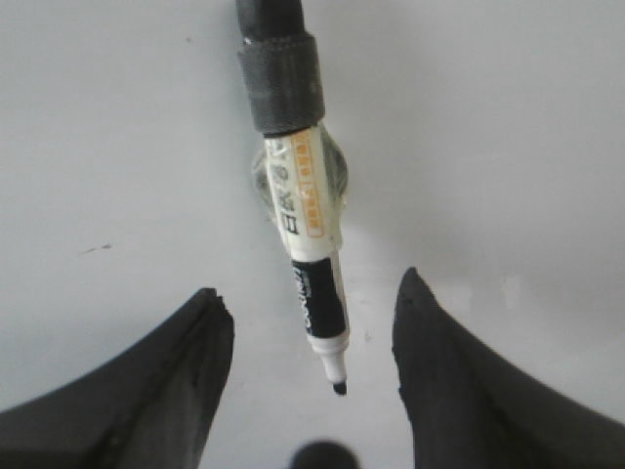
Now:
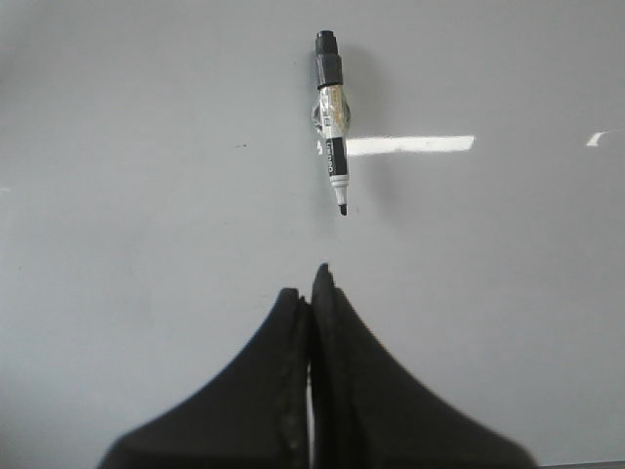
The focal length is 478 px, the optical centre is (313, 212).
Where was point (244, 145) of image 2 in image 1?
[110, 246]
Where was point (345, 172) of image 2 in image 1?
[339, 329]
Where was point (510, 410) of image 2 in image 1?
out of view
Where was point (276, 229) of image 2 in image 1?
hidden
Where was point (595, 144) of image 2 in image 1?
out of view
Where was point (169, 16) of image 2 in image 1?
out of view
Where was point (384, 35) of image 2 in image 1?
out of view
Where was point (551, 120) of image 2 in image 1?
out of view
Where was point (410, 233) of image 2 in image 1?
hidden
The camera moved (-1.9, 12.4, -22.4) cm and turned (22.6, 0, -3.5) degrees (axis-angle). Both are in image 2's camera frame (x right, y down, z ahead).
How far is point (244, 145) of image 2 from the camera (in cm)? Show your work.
Match in image 1: (110, 246)
Lens distortion: small
Corrected for the turn = (110, 246) rotated by (-22.6, 0, 3.5) degrees = (80, 437)
Shift in y = 437 − 145 = 292 px
Pixels from centre = 437 − 212 = 225 px
Depth = (focal length × move down − pixels from centre × move ahead) ÷ shift = (478 × 12.4 − 225 × (-22.4)) ÷ 292 = (5927.2 − (-5040)) ÷ 292 = 10967.2 ÷ 292 = 37.6 cm
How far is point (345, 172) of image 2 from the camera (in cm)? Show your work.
Match in image 1: (339, 329)
Lens distortion: small
Corrected for the turn = (339, 329) rotated by (-22.6, 0, 3.5) degrees = (329, 566)
Shift in y = 566 − 172 = 394 px
Pixels from centre = 566 − 212 = 354 px
Depth = (focal length × move down − pixels from centre × move ahead) ÷ shift = (478 × 12.4 − 354 × (-22.4)) ÷ 394 = (5927.2 − (-7929.6)) ÷ 394 = 13856.8 ÷ 394 = 35.2 cm
